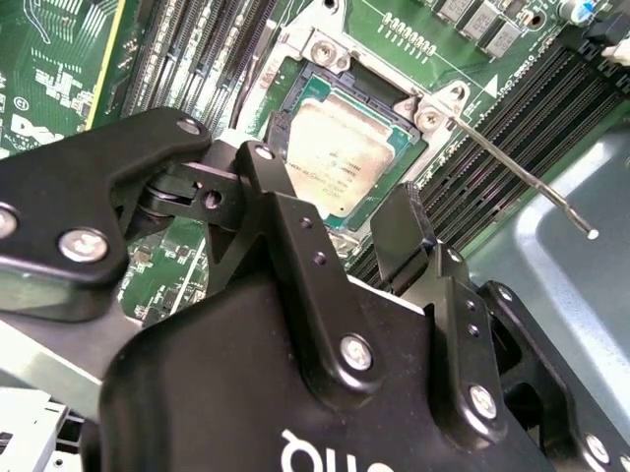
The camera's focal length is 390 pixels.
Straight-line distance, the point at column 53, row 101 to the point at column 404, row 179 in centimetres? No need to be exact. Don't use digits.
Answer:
fourteen centimetres
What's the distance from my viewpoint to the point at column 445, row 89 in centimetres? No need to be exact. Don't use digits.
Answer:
fourteen centimetres
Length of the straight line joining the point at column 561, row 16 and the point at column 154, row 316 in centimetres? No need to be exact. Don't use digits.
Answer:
twenty-three centimetres
